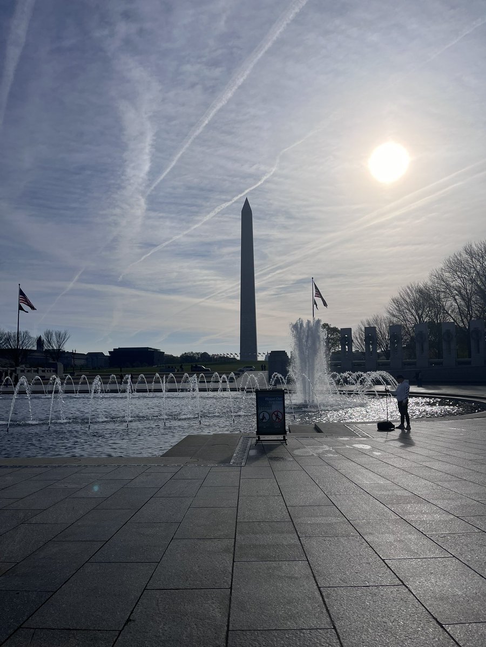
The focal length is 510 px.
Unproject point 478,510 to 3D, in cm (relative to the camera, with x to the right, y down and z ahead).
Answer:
(286, 228, 621)

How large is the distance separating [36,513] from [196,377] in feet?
146

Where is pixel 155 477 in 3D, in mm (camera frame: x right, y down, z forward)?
(-1443, 2545, 8406)

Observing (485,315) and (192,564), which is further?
(485,315)

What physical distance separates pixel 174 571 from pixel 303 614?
4.27 feet

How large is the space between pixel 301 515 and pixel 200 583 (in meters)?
2.17

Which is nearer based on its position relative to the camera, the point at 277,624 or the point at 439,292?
the point at 277,624

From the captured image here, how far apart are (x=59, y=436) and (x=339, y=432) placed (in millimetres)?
8129

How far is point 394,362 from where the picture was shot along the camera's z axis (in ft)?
164

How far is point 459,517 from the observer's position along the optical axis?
5.92 m

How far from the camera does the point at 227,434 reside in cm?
1351

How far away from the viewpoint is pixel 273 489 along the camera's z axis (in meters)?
7.48

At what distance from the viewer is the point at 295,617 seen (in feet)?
11.9

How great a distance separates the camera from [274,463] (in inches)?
380

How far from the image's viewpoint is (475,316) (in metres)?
55.7

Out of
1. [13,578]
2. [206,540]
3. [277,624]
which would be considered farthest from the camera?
[206,540]

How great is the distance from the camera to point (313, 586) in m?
4.13

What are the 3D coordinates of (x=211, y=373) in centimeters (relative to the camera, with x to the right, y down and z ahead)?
(-398, 640, 6544)

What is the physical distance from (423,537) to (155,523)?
2.93 m

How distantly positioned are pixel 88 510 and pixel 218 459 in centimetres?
397

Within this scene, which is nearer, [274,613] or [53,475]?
[274,613]

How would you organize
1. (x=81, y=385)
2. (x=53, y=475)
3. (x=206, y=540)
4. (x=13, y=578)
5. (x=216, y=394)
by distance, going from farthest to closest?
(x=81, y=385)
(x=216, y=394)
(x=53, y=475)
(x=206, y=540)
(x=13, y=578)

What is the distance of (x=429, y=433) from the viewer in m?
13.6
